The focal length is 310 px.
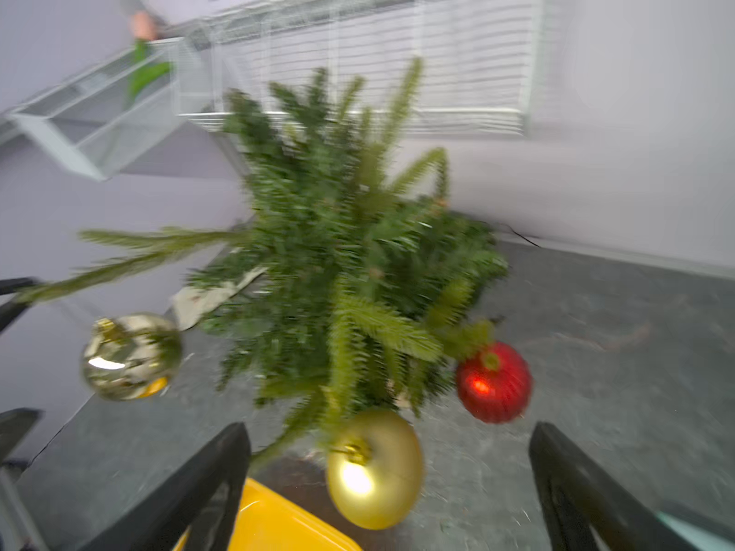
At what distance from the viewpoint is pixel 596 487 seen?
61 mm

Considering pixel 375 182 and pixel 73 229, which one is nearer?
pixel 375 182

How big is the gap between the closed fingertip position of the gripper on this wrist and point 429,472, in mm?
356

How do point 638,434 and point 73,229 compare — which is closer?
point 638,434

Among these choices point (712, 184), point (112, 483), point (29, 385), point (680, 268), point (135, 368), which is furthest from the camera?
point (29, 385)

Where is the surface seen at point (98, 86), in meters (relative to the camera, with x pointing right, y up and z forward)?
(-0.494, 0.325, 0.593)

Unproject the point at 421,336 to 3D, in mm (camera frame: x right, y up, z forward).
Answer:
(34, -35, 187)

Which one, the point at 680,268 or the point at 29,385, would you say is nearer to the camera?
the point at 680,268

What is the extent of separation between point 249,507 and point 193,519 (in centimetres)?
44.5

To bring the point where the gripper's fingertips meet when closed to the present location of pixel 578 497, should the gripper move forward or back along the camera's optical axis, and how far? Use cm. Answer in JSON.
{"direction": "back", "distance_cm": 3.1}

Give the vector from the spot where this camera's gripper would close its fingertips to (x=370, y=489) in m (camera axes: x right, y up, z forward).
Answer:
(-0.005, -0.057, 0.069)

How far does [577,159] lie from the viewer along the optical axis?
41.0 centimetres

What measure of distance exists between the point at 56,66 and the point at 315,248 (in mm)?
683

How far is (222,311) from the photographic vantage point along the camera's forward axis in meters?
0.223

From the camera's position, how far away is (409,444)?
18.0 centimetres

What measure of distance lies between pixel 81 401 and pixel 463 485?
2.466 feet

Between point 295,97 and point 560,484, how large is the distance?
21.7cm

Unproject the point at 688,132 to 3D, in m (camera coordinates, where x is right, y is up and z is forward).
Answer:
(0.364, 0.151, 0.321)

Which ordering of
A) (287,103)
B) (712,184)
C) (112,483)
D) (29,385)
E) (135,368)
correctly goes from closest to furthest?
1. (287,103)
2. (135,368)
3. (712,184)
4. (112,483)
5. (29,385)

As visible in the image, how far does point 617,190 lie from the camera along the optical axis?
41.0 centimetres

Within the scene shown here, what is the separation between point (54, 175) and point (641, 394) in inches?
38.47

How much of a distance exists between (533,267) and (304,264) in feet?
1.400

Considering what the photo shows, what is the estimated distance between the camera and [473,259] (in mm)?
234

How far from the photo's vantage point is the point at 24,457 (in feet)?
2.021

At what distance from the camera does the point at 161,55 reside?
0.629 m

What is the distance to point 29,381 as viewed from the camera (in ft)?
1.982

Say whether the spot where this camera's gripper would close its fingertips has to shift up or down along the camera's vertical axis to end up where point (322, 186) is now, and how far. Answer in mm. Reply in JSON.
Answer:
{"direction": "up", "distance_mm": 102}
